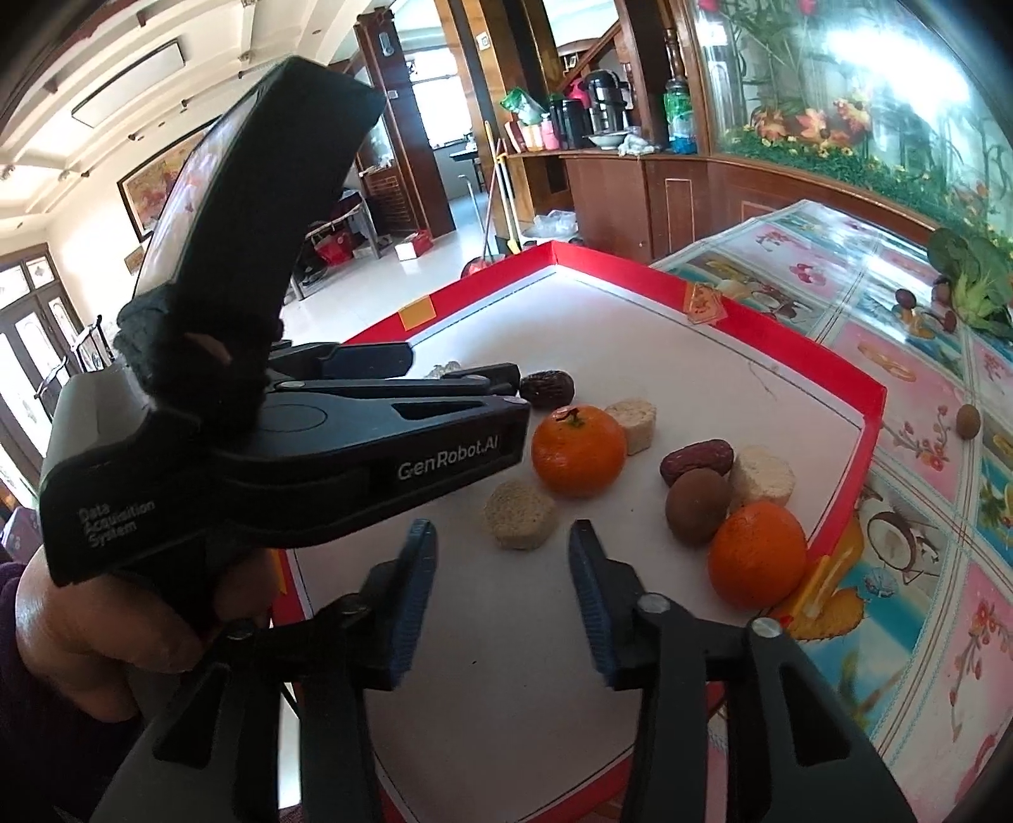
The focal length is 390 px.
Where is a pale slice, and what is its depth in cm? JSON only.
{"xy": [638, 415], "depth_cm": 15.2}
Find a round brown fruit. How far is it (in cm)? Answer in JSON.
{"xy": [698, 498], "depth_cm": 11.4}
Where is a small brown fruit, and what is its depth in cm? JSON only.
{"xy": [546, 390], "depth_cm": 17.9}
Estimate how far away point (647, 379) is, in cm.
19.0
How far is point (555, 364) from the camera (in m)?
0.214
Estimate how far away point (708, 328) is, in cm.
20.5
